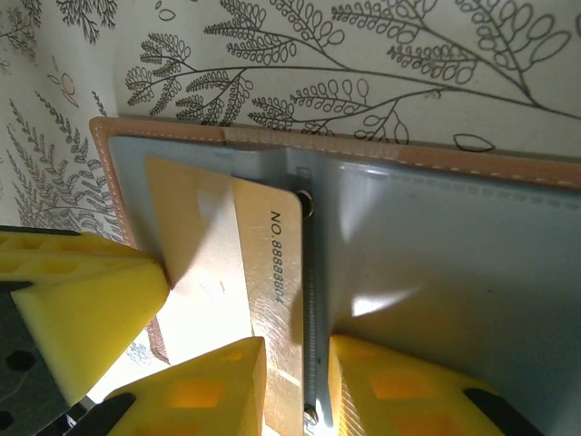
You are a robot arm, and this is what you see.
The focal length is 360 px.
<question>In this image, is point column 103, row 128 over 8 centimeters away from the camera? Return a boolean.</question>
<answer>true</answer>
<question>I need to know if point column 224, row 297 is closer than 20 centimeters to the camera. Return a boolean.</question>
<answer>true</answer>
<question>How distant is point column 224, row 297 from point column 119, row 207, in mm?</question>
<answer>58 millimeters</answer>
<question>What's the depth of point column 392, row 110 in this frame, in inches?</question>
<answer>2.6 inches</answer>
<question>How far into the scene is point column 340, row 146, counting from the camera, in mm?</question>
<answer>73 millimeters</answer>
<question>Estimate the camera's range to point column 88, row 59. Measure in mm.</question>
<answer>113 millimeters</answer>
